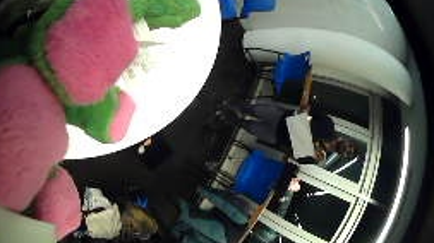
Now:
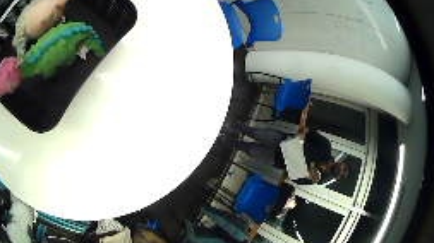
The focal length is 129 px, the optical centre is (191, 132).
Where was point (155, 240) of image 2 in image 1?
[145, 220]
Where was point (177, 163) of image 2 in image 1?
[156, 99]
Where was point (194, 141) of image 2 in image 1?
[177, 78]
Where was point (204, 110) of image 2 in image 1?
[188, 47]
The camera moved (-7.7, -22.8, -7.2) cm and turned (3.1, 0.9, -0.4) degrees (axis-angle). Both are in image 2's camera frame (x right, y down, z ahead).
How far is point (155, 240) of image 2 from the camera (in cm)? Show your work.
Same point in image 1: (145, 220)
Lens distortion: too large to triangulate
Depth ≈ 96.0 cm
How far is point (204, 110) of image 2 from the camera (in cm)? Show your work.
Same point in image 1: (188, 47)
Lens distortion: too large to triangulate
Depth ≈ 56.1 cm
